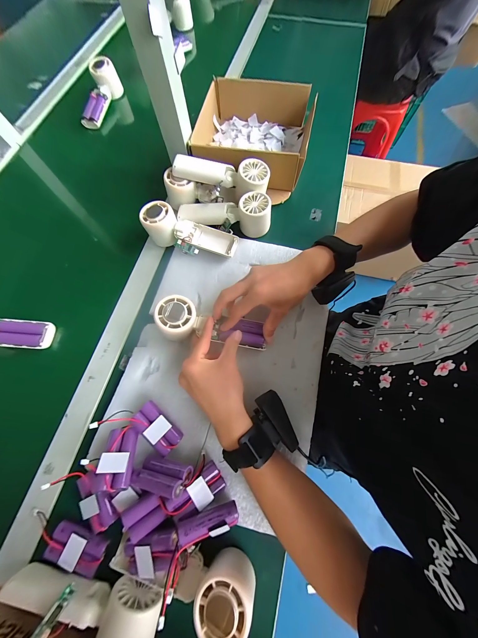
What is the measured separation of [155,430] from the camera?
0.284m

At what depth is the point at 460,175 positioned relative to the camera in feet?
0.846

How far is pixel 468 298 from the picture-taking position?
0.201 m

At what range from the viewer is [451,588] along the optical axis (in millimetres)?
147

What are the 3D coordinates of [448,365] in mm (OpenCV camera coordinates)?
(183, 40, 193)

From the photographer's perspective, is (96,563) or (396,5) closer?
(96,563)

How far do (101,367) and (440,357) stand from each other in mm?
428

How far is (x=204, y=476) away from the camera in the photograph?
264 millimetres

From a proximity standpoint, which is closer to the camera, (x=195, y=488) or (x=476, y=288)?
(x=476, y=288)

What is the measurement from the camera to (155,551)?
24.0 cm

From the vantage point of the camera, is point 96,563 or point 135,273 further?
point 135,273

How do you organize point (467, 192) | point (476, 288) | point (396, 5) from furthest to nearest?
point (396, 5)
point (467, 192)
point (476, 288)

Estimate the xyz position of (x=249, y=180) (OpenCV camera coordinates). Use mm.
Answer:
(17, -229, 366)

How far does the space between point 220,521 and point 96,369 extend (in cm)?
26.8

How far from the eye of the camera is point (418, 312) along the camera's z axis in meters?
0.246

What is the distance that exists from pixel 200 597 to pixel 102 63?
97.1cm

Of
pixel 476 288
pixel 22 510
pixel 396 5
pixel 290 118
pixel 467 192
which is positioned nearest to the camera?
pixel 476 288

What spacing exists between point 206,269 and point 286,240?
159 mm

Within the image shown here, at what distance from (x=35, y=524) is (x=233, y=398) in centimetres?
29.9

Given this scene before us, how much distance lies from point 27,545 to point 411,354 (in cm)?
51.3

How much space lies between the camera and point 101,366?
345mm

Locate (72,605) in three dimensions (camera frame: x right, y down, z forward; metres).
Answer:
(-0.169, 0.290, 0.224)

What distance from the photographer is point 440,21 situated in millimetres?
741
